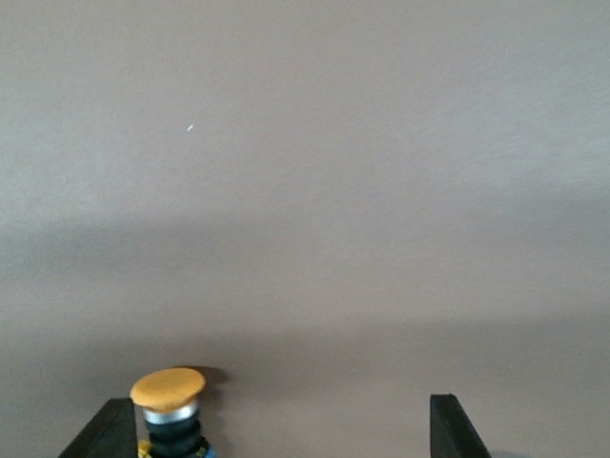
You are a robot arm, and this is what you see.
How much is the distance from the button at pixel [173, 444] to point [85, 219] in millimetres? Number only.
132
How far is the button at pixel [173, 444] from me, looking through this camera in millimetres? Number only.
268
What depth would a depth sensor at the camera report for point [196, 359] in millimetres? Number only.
286
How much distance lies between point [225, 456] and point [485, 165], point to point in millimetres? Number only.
220
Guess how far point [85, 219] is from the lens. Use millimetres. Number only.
282
